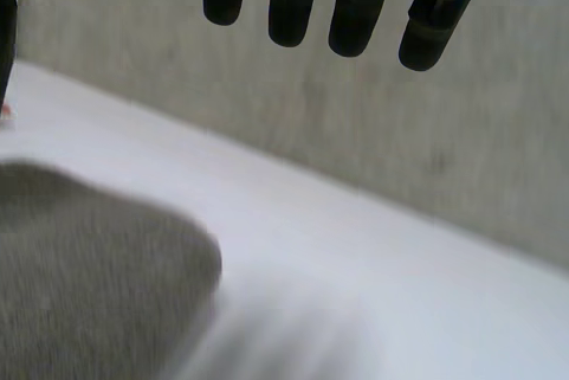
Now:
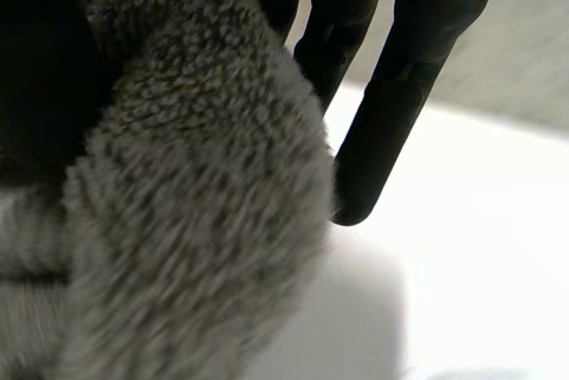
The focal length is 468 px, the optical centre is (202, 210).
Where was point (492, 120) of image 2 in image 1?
[467, 240]
